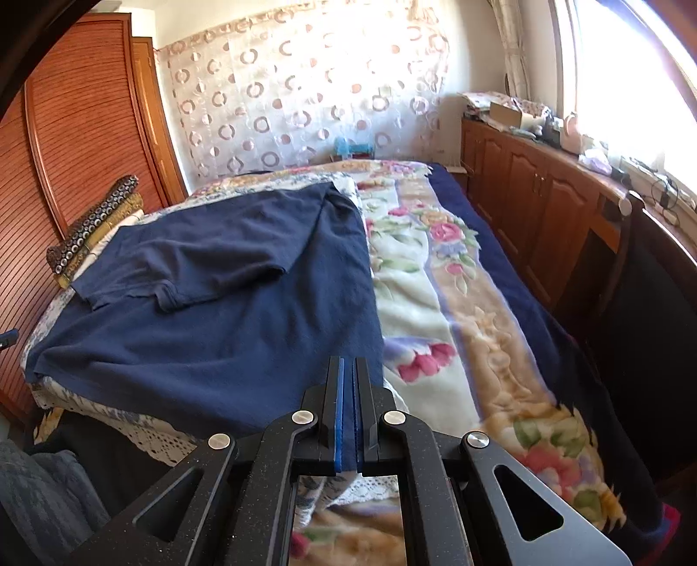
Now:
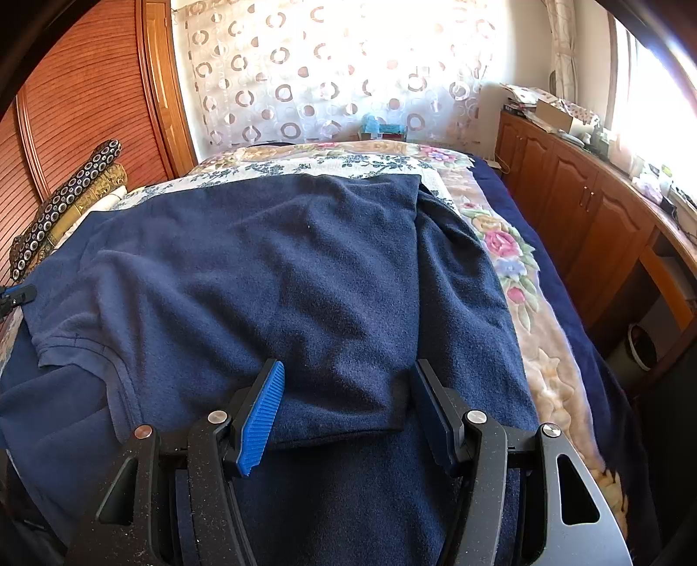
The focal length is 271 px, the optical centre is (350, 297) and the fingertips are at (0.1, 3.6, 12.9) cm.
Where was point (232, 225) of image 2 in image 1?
[223, 220]
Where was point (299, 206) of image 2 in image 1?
[258, 205]
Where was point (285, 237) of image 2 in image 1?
[250, 219]
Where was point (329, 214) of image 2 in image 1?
[272, 206]
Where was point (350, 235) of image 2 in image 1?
[282, 213]
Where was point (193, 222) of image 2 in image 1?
[200, 222]
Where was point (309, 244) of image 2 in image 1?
[261, 219]
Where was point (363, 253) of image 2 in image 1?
[286, 219]
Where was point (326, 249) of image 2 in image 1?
[268, 220]
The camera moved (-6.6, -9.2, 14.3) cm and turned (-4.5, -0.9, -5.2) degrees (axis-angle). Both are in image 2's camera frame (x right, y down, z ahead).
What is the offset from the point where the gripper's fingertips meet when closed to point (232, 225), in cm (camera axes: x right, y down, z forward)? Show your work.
Match in image 1: (223, 220)
Lens distortion: too large to triangulate
Depth ≈ 18.4 cm
Right of the camera ≈ -8.8 cm
Down from the camera ≈ -5.3 cm
Offset = (right, down, depth) - fingertips = (-8.8, -5.3, 18.4) - (0.1, 3.6, 12.9) = (-8.9, -8.9, 5.5) cm
Would closing now pinch that exact spot? no
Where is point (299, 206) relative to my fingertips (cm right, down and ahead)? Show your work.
Match in image 1: (258, 205)
Lens distortion: too large to triangulate
Depth ≈ 18.2 cm
Right of the camera ≈ -3.6 cm
Down from the camera ≈ -6.4 cm
Offset = (right, down, depth) - fingertips = (-3.6, -6.4, 18.2) - (0.1, 3.6, 12.9) = (-3.7, -10.0, 5.3) cm
Would closing now pinch that exact spot? no
